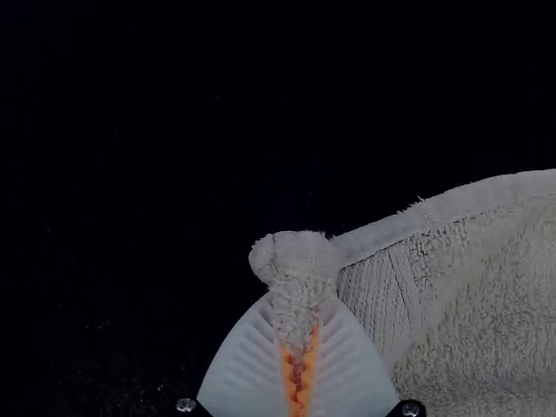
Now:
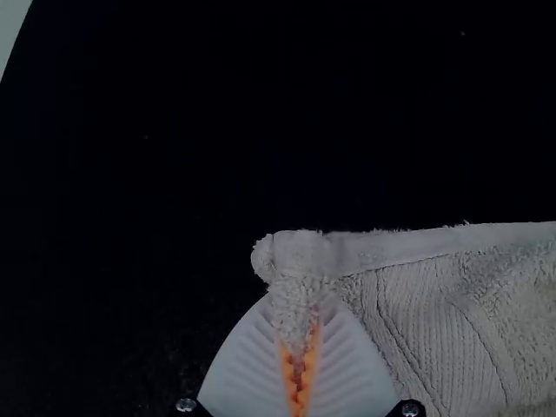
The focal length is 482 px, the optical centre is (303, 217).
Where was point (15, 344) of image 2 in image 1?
out of view
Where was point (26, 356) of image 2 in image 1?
out of view
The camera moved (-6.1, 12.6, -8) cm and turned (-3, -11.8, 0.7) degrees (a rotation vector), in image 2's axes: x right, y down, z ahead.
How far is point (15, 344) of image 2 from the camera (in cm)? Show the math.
Same point in image 1: out of view, so can't triangulate
Depth ≈ 22.1 cm
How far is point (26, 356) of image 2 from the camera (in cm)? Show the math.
Same point in image 1: out of view, so can't triangulate
Depth ≈ 21.7 cm
